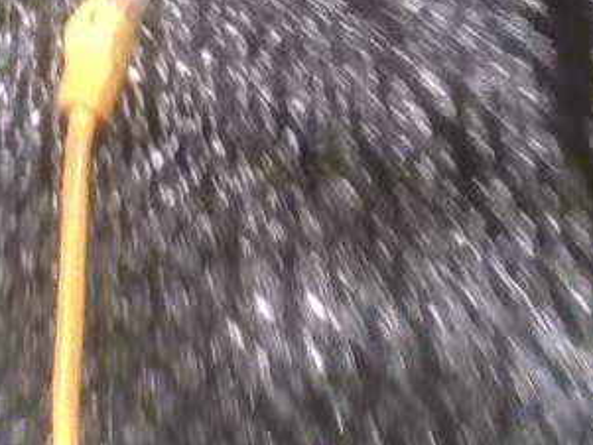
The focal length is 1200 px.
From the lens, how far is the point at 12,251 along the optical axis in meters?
0.27

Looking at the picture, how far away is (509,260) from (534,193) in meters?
0.02

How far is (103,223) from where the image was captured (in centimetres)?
27.4

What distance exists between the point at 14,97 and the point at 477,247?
0.373ft

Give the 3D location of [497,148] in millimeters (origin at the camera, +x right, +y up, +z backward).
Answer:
(47, 18, -290)

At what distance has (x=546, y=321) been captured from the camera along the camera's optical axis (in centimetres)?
28.7

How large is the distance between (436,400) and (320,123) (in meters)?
0.07

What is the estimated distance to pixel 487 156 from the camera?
0.29 meters

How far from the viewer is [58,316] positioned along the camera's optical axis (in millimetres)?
269

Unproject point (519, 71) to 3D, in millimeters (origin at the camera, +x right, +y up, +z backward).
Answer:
(53, 36, -292)

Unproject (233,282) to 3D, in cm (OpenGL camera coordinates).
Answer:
(-1.5, -1.4, -27.7)

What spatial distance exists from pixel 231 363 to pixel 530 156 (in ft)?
0.28

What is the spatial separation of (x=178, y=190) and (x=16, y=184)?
1.47 inches

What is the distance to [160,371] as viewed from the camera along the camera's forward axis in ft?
0.89

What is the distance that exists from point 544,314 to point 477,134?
0.04 m

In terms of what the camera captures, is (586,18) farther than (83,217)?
Yes

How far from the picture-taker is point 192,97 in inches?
11.05

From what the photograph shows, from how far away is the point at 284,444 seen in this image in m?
0.27

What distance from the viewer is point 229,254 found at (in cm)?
27.8

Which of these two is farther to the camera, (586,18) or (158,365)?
(586,18)

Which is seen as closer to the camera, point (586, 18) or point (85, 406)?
point (85, 406)
